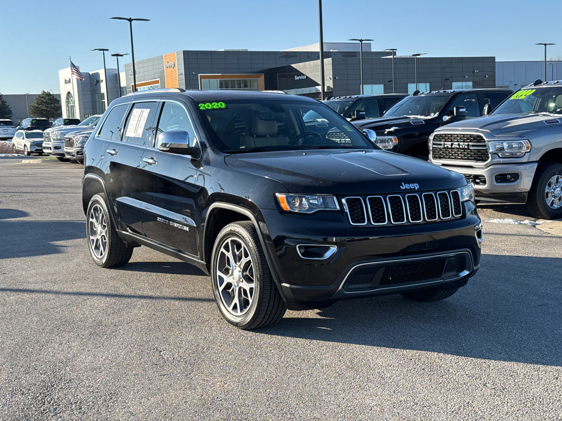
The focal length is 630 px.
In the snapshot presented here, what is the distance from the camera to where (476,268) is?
15.2 feet

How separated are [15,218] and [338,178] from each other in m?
7.83

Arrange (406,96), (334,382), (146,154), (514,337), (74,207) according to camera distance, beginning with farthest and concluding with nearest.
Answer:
(406,96)
(74,207)
(146,154)
(514,337)
(334,382)

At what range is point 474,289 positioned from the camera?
220 inches

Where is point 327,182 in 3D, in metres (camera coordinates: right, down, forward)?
(0.31, -0.19, 4.18)

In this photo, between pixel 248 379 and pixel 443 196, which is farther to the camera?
pixel 443 196

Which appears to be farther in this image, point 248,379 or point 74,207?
point 74,207

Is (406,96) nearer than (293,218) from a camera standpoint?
No

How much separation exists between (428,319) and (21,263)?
457cm

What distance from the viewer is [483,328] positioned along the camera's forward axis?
15.1 feet

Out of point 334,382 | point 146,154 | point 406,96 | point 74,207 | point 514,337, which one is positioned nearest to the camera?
point 334,382

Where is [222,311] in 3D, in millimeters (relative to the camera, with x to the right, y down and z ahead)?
(-448, 771, 4793)

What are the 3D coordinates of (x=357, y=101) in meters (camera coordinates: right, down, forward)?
(1.92, -2.76, 15.91)

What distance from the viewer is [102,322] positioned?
16.0 ft

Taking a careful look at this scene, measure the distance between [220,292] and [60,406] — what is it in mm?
1626

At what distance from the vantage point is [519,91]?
1113 cm

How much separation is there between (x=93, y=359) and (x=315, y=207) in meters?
1.76

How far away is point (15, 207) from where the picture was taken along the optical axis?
11906 mm

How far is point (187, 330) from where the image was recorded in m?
4.66

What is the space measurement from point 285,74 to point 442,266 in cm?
7742

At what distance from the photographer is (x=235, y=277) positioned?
465 centimetres

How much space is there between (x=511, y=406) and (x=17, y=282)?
474 centimetres

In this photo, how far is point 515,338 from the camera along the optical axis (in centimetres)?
437
